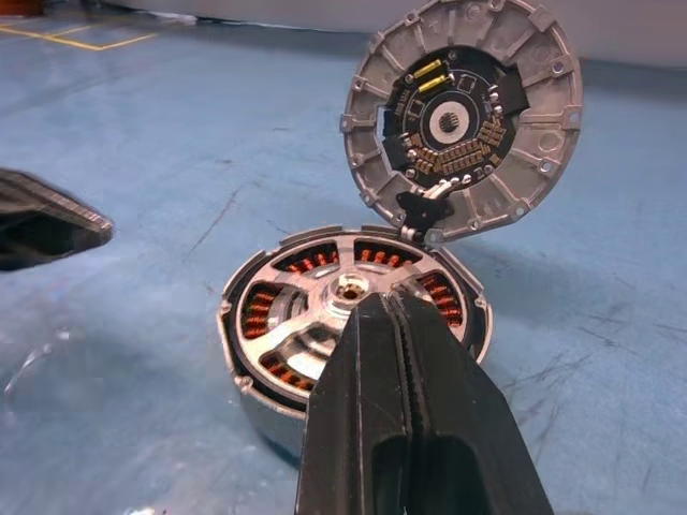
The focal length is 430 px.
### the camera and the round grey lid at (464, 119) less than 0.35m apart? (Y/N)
Y

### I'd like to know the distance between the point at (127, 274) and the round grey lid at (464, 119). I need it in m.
0.181m

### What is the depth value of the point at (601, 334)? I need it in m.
0.182m

